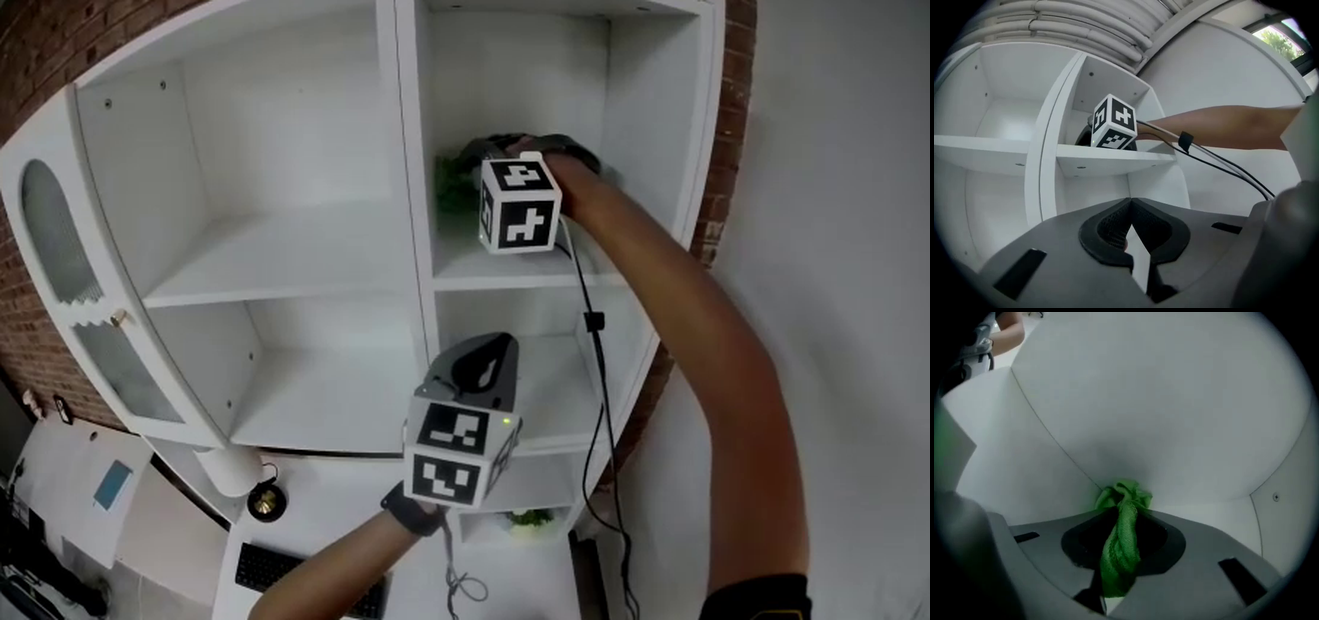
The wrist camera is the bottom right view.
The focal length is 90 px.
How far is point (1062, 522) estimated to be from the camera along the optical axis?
55 mm

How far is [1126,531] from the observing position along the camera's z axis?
78mm

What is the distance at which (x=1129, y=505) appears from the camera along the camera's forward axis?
92 millimetres

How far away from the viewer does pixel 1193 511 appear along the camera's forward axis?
119 mm

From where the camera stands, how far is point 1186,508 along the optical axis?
12.5 centimetres
